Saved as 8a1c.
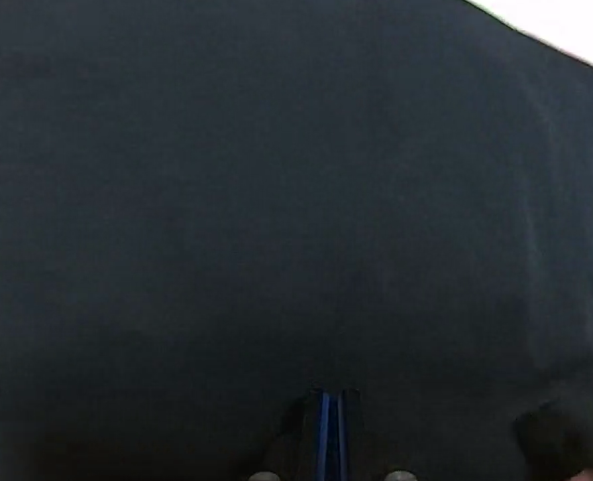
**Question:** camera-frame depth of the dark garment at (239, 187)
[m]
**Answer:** roughly 0.137 meters

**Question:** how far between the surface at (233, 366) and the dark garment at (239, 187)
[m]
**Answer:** roughly 0.058 meters

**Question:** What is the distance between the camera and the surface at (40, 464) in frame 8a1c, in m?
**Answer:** roughly 0.094 meters

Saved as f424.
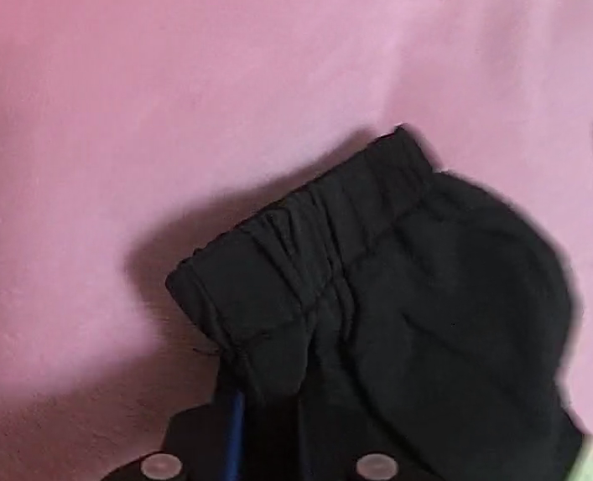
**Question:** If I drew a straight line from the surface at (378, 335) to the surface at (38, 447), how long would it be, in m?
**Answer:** roughly 0.096 meters

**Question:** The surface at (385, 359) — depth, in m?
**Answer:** roughly 0.143 meters

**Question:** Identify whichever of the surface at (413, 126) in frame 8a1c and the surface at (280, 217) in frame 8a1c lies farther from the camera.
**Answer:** the surface at (413, 126) in frame 8a1c

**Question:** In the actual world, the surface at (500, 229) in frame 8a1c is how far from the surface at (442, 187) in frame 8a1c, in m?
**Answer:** roughly 0.032 meters

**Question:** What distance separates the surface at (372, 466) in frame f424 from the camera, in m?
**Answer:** roughly 0.083 meters

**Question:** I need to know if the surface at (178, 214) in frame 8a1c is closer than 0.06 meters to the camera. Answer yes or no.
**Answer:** no

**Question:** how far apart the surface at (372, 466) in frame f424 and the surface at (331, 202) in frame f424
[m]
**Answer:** roughly 0.082 meters

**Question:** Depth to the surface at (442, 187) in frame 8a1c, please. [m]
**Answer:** roughly 0.158 meters

